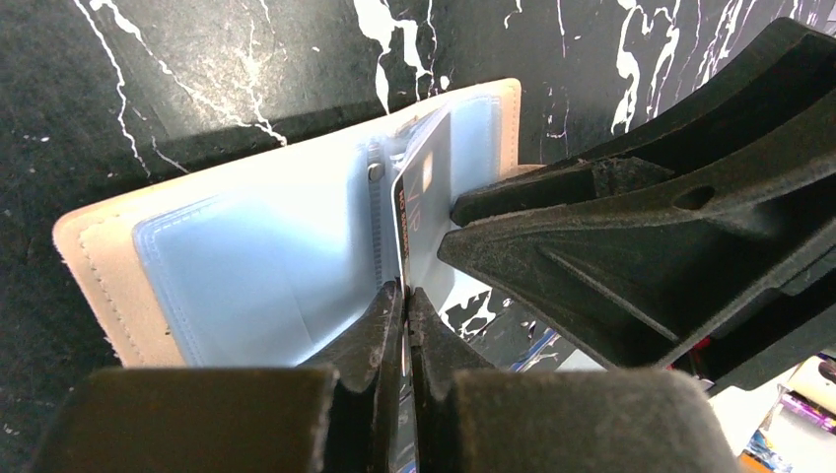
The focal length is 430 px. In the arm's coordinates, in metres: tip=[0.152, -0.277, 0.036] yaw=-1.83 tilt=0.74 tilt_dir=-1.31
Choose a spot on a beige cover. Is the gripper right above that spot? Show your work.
Beige cover: at (91, 232)
Going straight down, the gripper lands at: (377, 270)
Error right in the picture ≈ -0.078 m
Error up in the picture ≈ 0.041 m
Picture right, in the arm's axes = (cos(yaw), sin(yaw)) = (cos(-1.83), sin(-1.83)) = (-0.256, -0.967)
Picture up, in the arm's axes = (-sin(yaw), cos(yaw)) = (0.967, -0.256)
Move = error right * picture right + error up * picture up = -0.078 * (-0.256, -0.967) + 0.041 * (0.967, -0.256) = (0.060, 0.065) m
New position = tip + move = (0.152, -0.277) + (0.060, 0.065) = (0.212, -0.212) m
Distance to move = sqrt(0.060^2 + 0.065^2) = 0.088 m
Lined up (within 0.02 m)? 0.088 >= 0.02, so no
